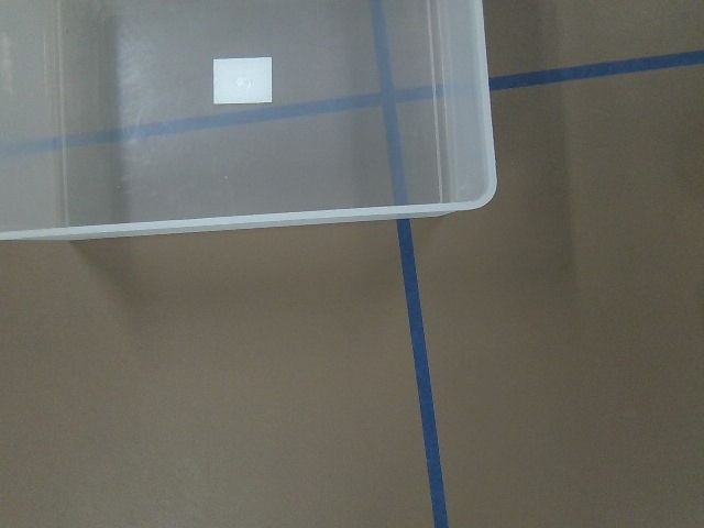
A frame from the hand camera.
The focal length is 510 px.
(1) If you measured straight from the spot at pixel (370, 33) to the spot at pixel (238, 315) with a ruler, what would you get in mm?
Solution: About 235 mm
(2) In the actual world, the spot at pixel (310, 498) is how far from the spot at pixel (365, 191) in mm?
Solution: About 234 mm
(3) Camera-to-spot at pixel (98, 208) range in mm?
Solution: About 393 mm
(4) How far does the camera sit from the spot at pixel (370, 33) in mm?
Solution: About 386 mm
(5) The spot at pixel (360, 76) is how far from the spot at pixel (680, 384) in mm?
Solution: About 328 mm
